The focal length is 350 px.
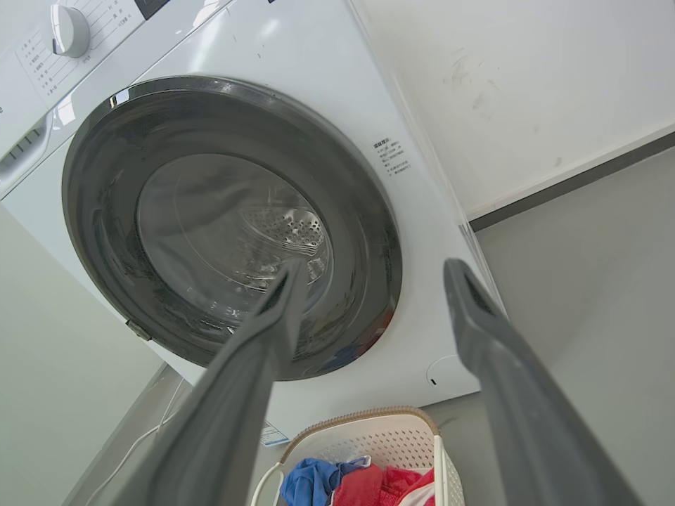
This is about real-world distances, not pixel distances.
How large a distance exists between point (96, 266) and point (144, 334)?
138mm

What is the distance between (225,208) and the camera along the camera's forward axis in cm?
54.7

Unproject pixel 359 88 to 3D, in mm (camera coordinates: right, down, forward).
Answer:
(24, -186, 390)

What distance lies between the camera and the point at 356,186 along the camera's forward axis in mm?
406

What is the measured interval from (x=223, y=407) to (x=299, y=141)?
14.12 inches

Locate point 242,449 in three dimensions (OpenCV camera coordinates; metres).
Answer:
(-0.018, 0.038, 0.068)

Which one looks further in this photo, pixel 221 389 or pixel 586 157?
pixel 586 157

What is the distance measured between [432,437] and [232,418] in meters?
0.57

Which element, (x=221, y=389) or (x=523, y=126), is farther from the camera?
(x=523, y=126)

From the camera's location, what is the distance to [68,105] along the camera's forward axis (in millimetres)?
465

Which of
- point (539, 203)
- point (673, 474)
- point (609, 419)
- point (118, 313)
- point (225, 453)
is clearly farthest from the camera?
point (539, 203)

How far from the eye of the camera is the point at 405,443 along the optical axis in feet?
1.93

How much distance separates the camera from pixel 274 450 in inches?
33.32

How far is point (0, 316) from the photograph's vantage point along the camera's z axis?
3.666 feet

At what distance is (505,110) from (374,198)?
723mm

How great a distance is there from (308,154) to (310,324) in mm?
275

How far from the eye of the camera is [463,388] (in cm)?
63.3

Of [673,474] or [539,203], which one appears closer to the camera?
[673,474]

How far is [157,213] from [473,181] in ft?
2.78

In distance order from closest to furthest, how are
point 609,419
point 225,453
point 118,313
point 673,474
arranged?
point 225,453 < point 673,474 < point 609,419 < point 118,313

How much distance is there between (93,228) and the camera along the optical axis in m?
0.53

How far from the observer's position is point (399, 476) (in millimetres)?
590

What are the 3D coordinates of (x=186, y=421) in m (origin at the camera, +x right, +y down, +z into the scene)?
(-0.027, 0.030, 0.064)
